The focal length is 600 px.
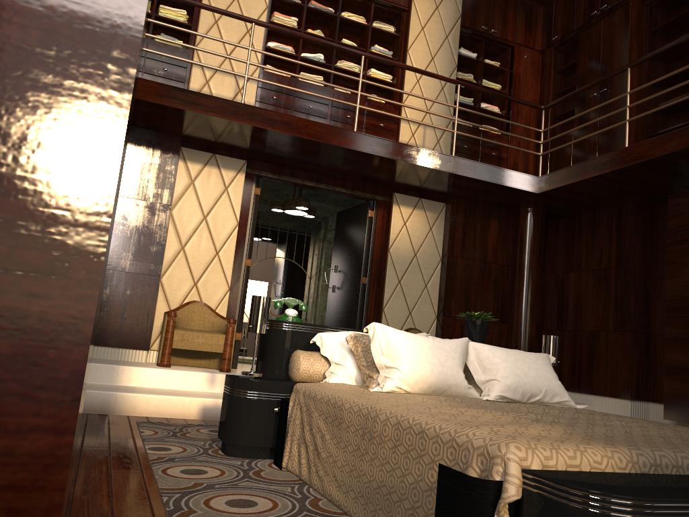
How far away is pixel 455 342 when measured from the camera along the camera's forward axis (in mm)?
2721

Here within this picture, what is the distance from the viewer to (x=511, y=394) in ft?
8.74

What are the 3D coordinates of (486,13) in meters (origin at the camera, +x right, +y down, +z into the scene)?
(1.58, -2.73, 6.67)

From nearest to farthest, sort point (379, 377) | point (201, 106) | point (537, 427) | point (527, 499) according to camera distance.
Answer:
point (527, 499), point (537, 427), point (379, 377), point (201, 106)

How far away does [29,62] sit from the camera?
1.99 feet

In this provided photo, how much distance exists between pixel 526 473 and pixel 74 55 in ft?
3.78

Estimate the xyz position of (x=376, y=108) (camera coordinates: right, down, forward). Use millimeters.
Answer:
(324, -1522, 6041)

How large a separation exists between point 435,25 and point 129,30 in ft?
20.4

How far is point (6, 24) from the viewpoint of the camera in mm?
601

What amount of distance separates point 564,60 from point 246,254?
168 inches

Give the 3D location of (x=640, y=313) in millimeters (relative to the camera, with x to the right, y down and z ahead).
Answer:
(2714, 502, 5463)

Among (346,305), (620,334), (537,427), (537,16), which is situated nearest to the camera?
(537,427)

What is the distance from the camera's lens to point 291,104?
570 centimetres

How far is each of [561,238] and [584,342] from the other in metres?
1.18

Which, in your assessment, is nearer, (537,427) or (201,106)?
(537,427)

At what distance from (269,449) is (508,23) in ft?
19.0

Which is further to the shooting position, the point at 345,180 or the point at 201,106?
the point at 345,180

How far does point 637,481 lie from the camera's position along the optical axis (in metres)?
1.28

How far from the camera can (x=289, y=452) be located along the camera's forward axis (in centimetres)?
259

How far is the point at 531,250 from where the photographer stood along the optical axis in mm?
5931

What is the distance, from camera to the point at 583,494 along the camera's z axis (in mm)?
1141

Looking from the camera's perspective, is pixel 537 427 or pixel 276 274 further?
pixel 276 274

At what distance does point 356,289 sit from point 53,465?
5.41 m
